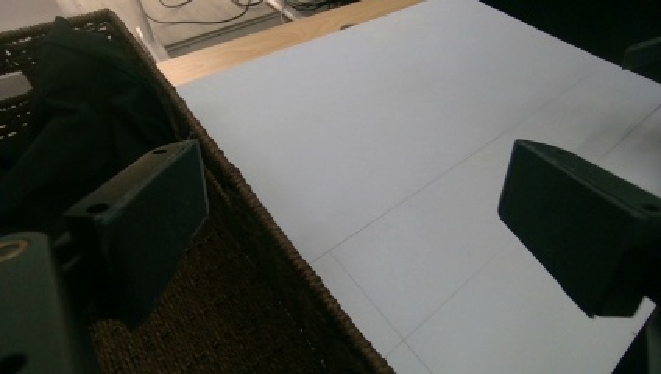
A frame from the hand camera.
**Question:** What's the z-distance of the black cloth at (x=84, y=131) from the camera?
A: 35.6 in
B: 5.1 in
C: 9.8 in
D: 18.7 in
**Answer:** C

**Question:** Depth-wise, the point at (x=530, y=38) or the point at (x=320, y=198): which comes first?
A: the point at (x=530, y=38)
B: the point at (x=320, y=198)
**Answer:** B

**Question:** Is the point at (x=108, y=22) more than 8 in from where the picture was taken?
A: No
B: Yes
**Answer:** B

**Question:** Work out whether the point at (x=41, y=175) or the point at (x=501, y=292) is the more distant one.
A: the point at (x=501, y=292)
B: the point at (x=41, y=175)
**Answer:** A

